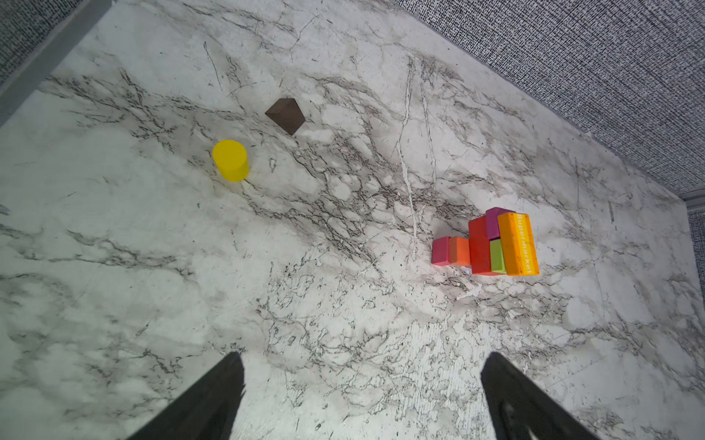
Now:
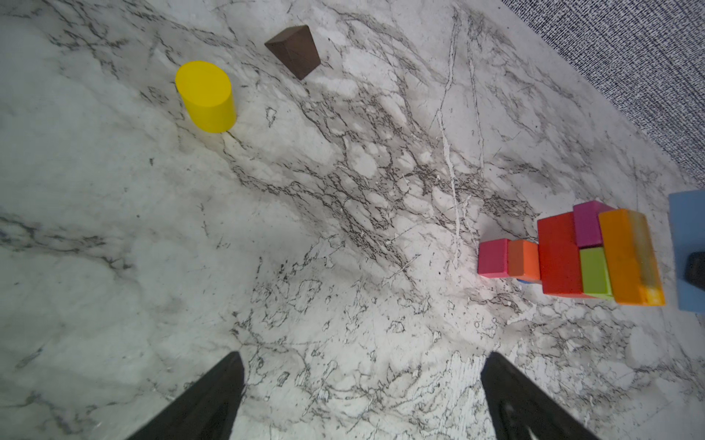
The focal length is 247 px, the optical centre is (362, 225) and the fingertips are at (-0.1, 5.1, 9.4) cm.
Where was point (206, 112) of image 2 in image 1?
[232, 171]
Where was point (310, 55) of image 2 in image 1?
[297, 118]
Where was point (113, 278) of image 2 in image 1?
[183, 281]
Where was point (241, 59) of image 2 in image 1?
[249, 127]
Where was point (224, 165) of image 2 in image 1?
[244, 202]
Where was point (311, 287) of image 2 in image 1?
[307, 280]
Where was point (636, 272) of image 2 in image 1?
[517, 254]
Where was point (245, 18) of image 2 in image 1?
[250, 96]
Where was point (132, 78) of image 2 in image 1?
[181, 151]
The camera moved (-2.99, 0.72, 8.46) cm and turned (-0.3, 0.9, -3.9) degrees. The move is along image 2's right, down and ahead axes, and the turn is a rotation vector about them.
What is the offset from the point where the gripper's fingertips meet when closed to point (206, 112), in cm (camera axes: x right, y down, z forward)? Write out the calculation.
In image 1: (232, 171)
Lens distortion: small
Corrected for the turn = (232, 171) rotated by (0.3, -0.9, 3.9) degrees = (231, 160)
Shift in y = 160 − 112 = 48 px
Pixels from centre = 160 − 225 = -65 px
Depth = (focal length × move down − pixels from centre × move ahead) ÷ shift = (247 × 0.72 − (-65) × 8.46) ÷ 48 = (177.84 − (-549.9)) ÷ 48 = 727.74 ÷ 48 = 15.2 cm
Right of the camera ≈ -9.7 cm
Down from the camera ≈ -6.5 cm
Offset = (right, down, depth) − fingertips = (-9.7, -6.5, 15.2) − (-0.1, 5.1, 9.4) = (-9.6, -11.6, 5.8) cm
Between the fingers? no
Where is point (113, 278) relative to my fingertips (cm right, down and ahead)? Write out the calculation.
In image 1: (183, 281)
Lens distortion: small
Corrected for the turn = (183, 281) rotated by (0.3, -0.9, 3.9) degrees = (174, 268)
Shift in x = 174 − 113 = 61 px
Pixels from centre = 174 − 362 = -188 px
Depth = (focal length × move right − pixels from centre × move ahead) ÷ shift = (247 × (-2.99) − (-188) × 8.46) ÷ 61 = (-738.53 − (-1590.48)) ÷ 61 = 851.95 ÷ 61 = 14.0 cm
Right of the camera ≈ -14.2 cm
Down from the camera ≈ 2.8 cm
Offset = (right, down, depth) − fingertips = (-14.2, 2.8, 14.0) − (-0.1, 5.1, 9.4) = (-14.1, -2.3, 4.6) cm
Between the fingers? no
